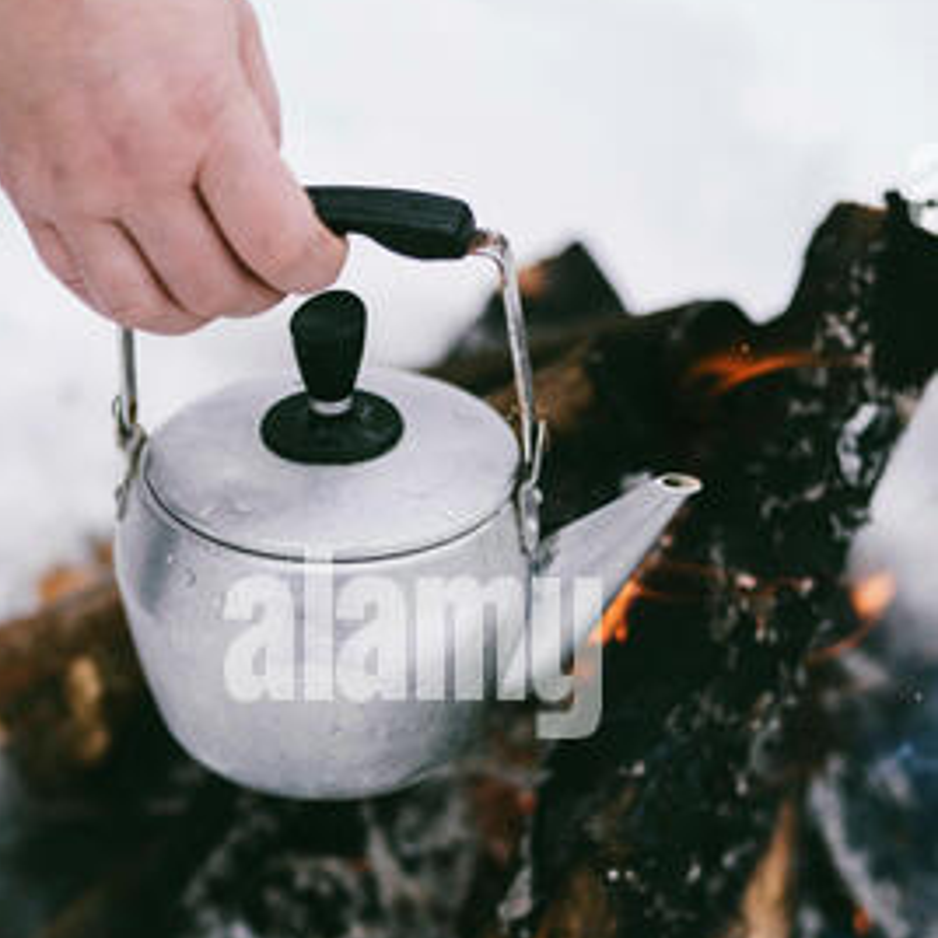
Query: I'm about to grab the black knob on lid at [330, 390]. How wide is it in mm? Tell me briefly.
Result: 39 mm
Query: Not the length, the width: how wide is the black handle grip at [400, 218] in mm? Tell me briefly.
Result: It measures about 18 mm.
Query: What gripper opening do I need for the kettle spout at [600, 565] in mm? Tell me briefly.
Result: roughly 28 mm
